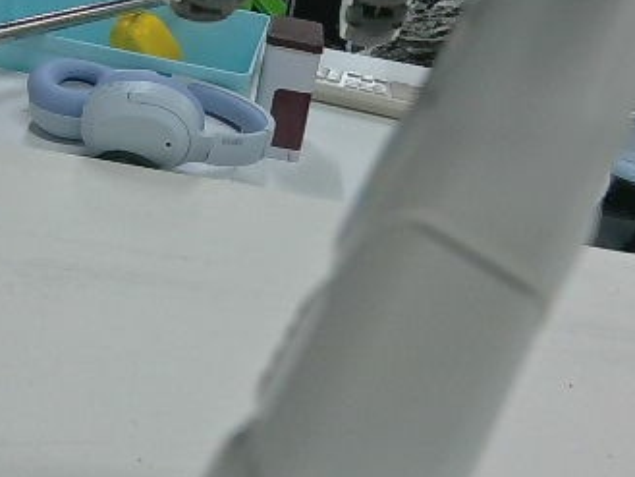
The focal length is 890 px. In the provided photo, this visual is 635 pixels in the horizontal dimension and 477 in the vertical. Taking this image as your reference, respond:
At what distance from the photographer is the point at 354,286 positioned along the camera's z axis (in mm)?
101

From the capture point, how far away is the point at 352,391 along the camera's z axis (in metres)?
0.114

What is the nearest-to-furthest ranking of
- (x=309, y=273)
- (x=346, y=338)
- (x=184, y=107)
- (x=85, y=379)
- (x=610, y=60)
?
(x=610, y=60), (x=346, y=338), (x=85, y=379), (x=309, y=273), (x=184, y=107)

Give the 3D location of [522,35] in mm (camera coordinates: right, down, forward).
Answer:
(21, -21, 90)

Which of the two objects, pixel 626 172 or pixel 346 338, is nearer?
pixel 346 338

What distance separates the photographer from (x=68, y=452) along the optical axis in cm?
41.8

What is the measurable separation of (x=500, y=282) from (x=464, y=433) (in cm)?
2.9

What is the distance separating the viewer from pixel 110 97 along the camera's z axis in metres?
0.671

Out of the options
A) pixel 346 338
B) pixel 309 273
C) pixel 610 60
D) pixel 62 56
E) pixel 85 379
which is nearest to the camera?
pixel 610 60

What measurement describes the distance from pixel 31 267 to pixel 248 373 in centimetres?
15.3

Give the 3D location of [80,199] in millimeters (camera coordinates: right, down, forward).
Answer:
(-166, -27, 619)

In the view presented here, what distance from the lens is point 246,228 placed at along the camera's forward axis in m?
0.629

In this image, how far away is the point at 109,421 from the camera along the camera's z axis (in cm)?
44.0

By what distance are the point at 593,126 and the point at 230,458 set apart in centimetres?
7.1

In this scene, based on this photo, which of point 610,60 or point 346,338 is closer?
point 610,60

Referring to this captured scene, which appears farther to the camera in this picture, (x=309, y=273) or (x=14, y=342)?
(x=309, y=273)

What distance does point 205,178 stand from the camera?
0.683 meters

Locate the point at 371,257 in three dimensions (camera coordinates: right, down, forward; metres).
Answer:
(0.006, 0.002, 0.096)

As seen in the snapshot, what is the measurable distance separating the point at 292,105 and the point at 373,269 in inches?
30.63

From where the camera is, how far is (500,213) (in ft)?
0.295

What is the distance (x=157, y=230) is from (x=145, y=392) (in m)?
0.165

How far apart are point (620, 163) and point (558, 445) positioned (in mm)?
464

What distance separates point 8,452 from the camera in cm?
41.1
